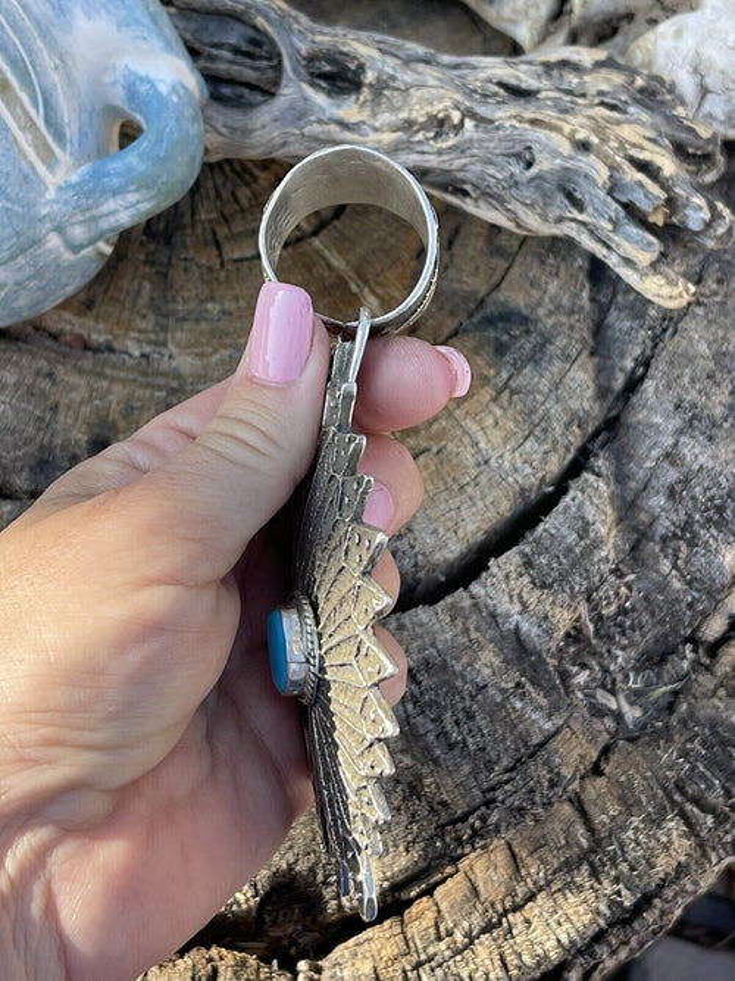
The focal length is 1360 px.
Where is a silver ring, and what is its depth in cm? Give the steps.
Location: (353, 188)
Opposite edges: (291, 169), (435, 278)
Apparent size = √((435 − 291)² + (278 − 169)²) = 181 px
Actual size ≈ 3.7 cm
Depth = focal length × actual size ÷ apparent size = 1360 × 3.7 ÷ 181 = 27.8 cm
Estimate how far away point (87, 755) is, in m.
0.249
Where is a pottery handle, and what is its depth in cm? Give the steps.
Location: (137, 162)
Opposite edges: (72, 250), (191, 86)
Apparent size = √((191 − 72)² + (250 − 86)²) = 203 px
Actual size ≈ 4.2 cm
Depth = focal length × actual size ÷ apparent size = 1360 × 4.2 ÷ 203 = 28.1 cm
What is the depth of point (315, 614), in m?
0.256
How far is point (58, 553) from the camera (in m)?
0.250
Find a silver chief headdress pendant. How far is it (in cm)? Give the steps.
Location: (341, 540)
Opposite edges: (341, 893), (347, 146)
Apparent size = √((347 − 341)² + (893 − 146)²) = 747 px
Actual size ≈ 13.9 cm
Depth = focal length × actual size ÷ apparent size = 1360 × 13.9 ÷ 747 = 25.3 cm
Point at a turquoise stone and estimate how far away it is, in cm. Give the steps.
Location: (278, 650)
Opposite edges: (274, 611), (281, 693)
Apparent size = √((281 − 274)² + (693 − 611)²) = 82 px
Actual size ≈ 1.6 cm
Depth = focal length × actual size ÷ apparent size = 1360 × 1.6 ÷ 82 = 26.5 cm
